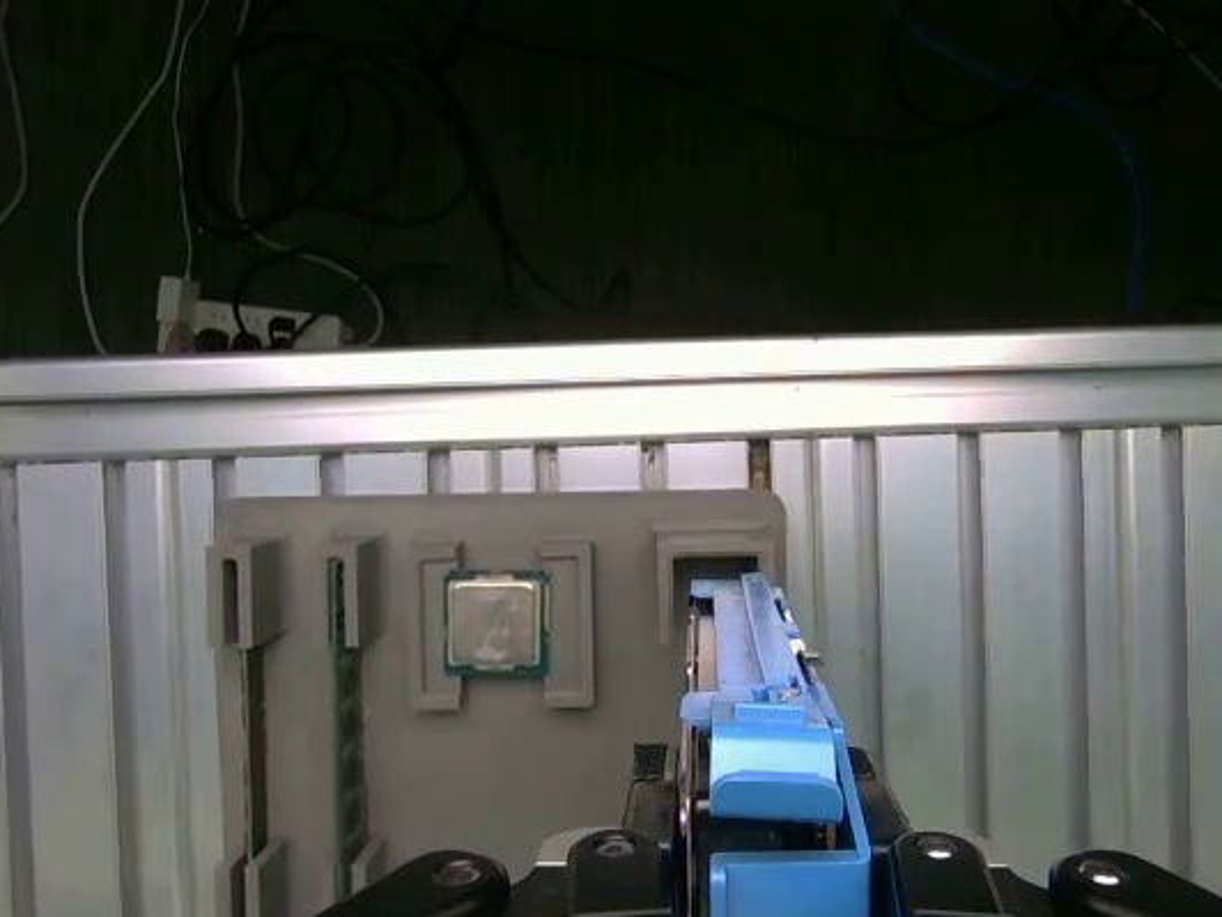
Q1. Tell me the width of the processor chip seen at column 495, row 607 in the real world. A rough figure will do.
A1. roughly 0.03 metres

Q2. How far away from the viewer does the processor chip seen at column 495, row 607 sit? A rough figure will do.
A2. roughly 0.32 metres

